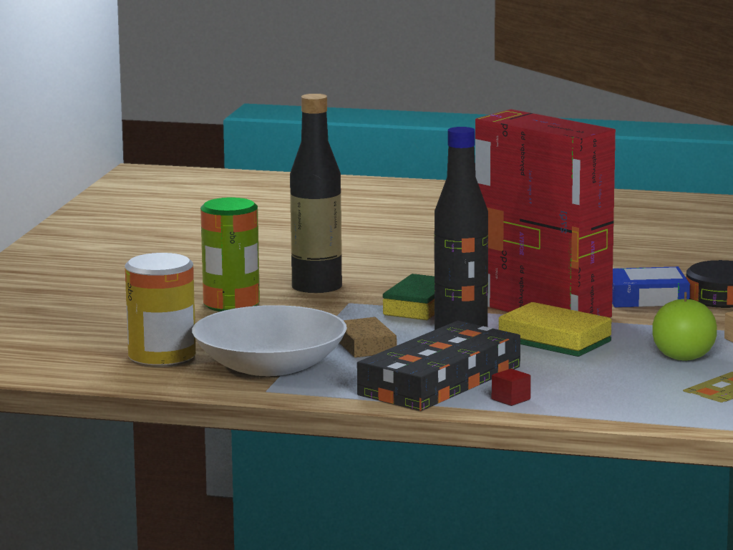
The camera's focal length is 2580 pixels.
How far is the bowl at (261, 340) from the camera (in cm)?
274.2
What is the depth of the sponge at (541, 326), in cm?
287.7
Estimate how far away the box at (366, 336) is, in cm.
292.1
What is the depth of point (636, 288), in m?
2.986
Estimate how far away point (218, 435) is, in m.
4.722
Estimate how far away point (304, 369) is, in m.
2.769
